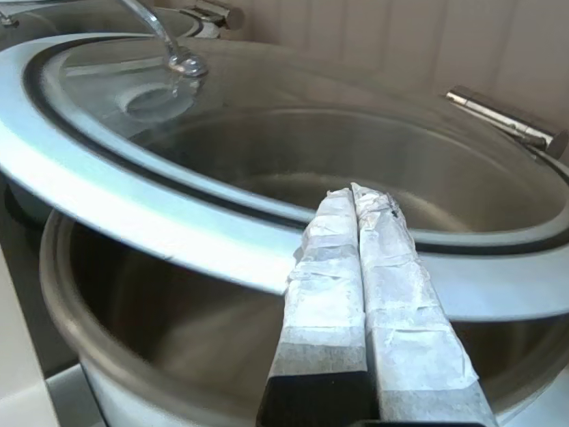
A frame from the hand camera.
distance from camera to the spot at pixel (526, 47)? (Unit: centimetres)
I'd say 36.2 cm.
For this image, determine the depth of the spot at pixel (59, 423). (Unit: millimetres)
Estimated at 276 mm.
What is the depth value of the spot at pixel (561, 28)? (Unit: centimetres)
Roughly 33.3 cm from the viewpoint.
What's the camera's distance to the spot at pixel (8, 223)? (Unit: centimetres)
Looks like 44.4 cm.
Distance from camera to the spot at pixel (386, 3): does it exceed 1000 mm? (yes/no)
no
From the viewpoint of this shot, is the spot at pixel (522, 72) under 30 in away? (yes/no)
yes
